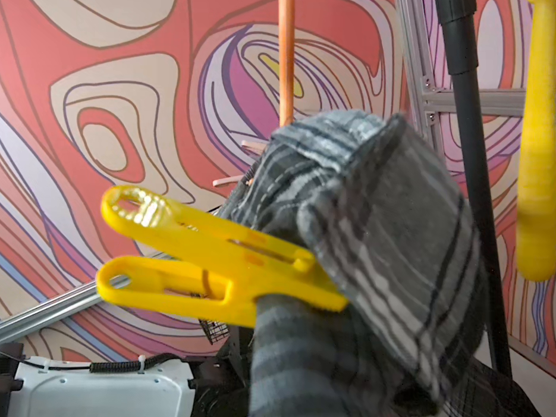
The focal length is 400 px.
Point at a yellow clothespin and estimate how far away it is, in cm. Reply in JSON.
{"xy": [235, 265], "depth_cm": 8.5}
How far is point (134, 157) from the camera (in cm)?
66.9
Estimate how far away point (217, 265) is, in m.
0.085
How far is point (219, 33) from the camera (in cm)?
65.9
